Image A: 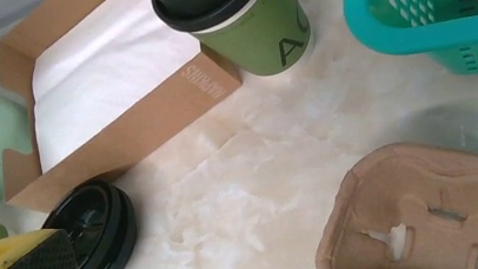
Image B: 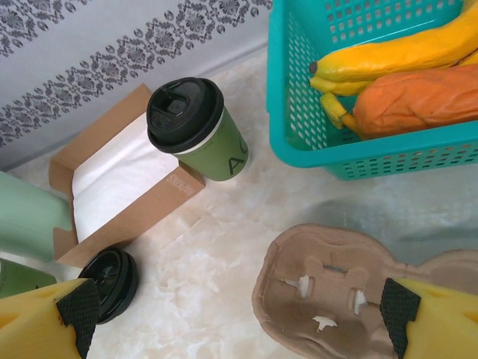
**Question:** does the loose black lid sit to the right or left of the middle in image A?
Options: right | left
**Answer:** left

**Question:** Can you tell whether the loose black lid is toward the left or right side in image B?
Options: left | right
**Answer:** left

